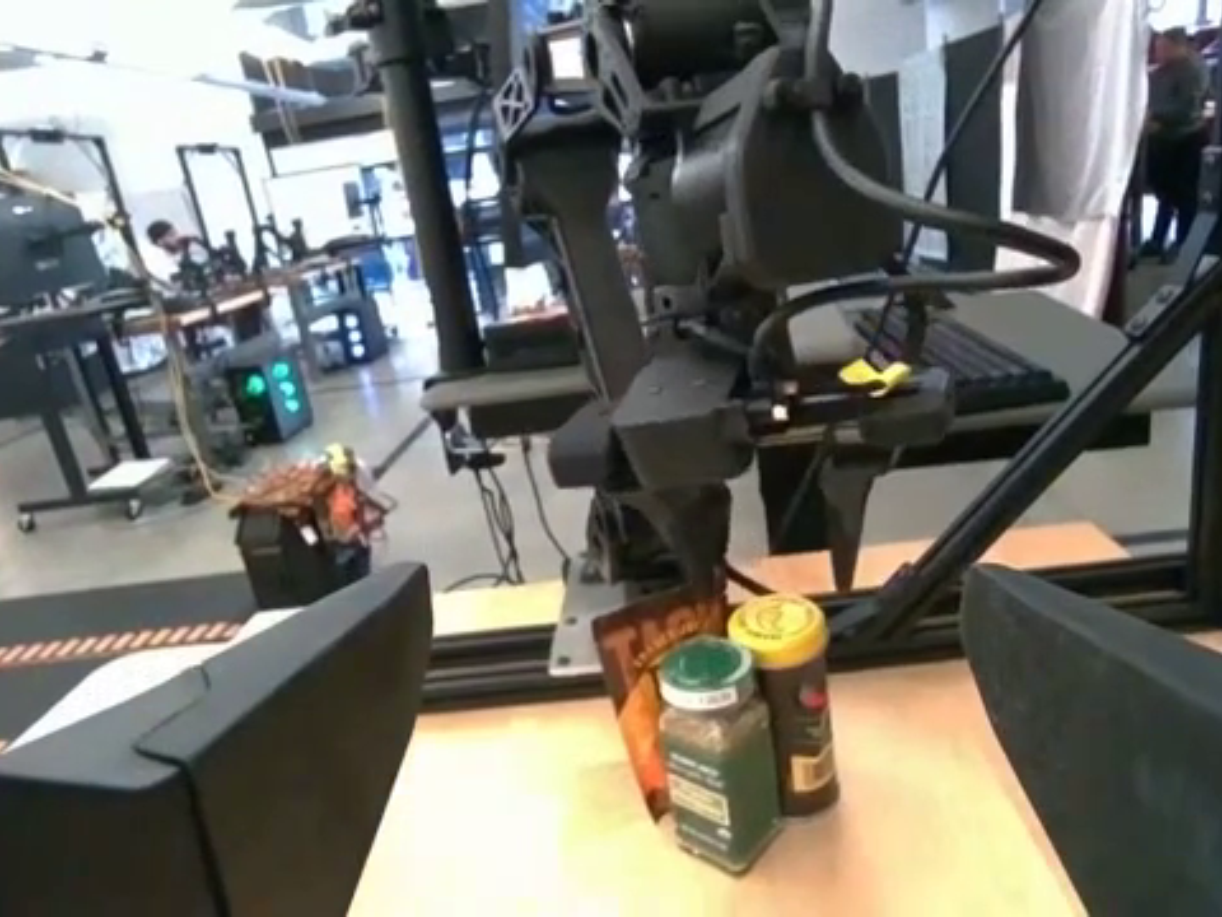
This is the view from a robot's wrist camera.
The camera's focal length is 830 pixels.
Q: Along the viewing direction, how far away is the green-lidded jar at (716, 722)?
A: Around 0.38m.
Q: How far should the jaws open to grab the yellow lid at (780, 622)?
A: About 0.05m, judging by the image.
